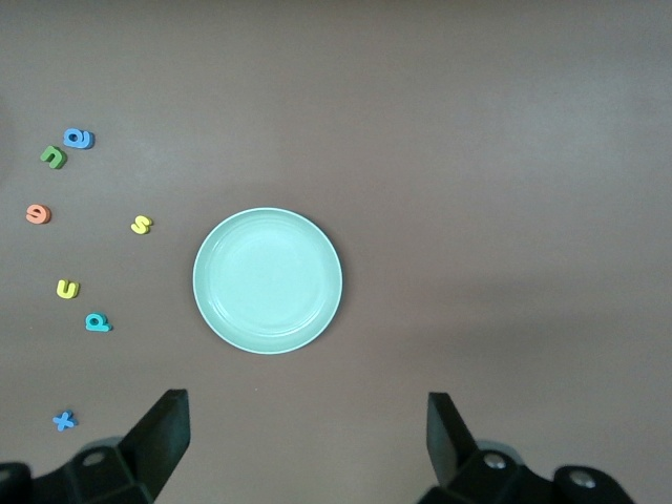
Tell me the distance from the viewpoint to the point at x=615, y=242. In centimeters, please.
Answer: 57.1
Now find how far the point at x=19, y=98 is from the point at x=615, y=242. In centimeters, please.
Answer: 83.5
Please give distance of the point at x=523, y=280 from the point at x=463, y=167. In centimeters, please.
Answer: 18.3
What's the z-distance of the point at x=354, y=387 from the camera in centimeters?
Answer: 58.9
How far is the point at x=324, y=107 from where the picture was taken in centimeters?
Answer: 54.0
Estimate how far from the lens the point at x=506, y=335 is. In centimeters, please.
Answer: 58.4
please estimate depth for the point at x=463, y=167
In centimeters, please.
Answer: 55.4
Guess how far the point at x=19, y=98 is from the lens. In centimeters, please.
Answer: 52.9
